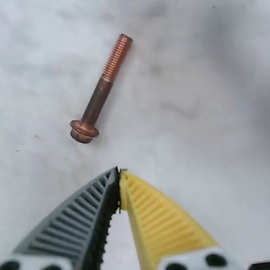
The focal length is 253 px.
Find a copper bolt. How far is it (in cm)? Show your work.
Pixel: (98, 93)
Opposite edges: (77, 140), (130, 45)
Span in the image = √((130 - 77)² + (140 - 45)²) = 109 px
Real span ≈ 7.5 cm
Depth = focal length × real span / span in the image = 253 × 7.5 / 109 = 17.4 cm
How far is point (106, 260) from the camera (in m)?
0.229
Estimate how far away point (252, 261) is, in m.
0.212
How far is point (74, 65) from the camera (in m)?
0.175
